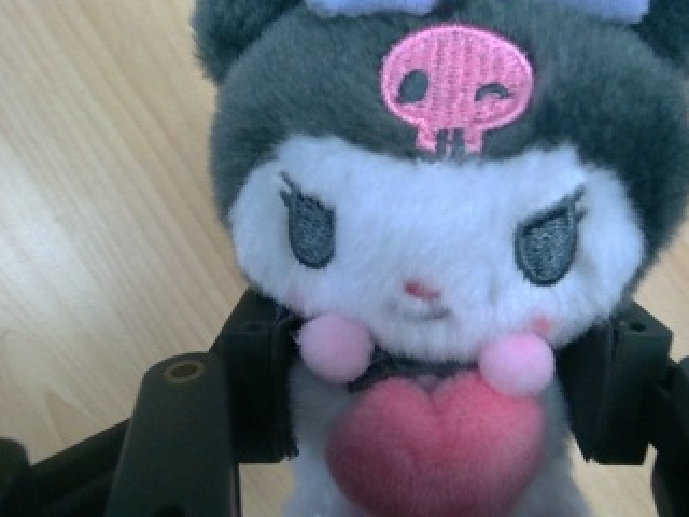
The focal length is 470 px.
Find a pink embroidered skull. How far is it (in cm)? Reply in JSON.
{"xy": [455, 70], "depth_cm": 6.2}
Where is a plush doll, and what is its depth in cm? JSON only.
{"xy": [455, 156], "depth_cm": 6.4}
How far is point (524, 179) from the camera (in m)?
0.07
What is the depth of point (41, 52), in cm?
26.3
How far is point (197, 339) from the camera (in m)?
0.27
